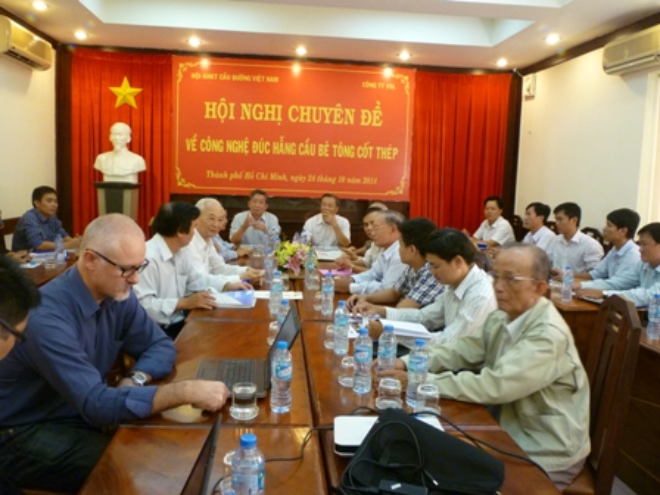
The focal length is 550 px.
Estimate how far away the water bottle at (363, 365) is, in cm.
186.5
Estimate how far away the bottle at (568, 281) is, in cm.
363.2
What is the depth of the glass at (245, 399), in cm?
170.0
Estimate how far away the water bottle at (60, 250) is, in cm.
423.9
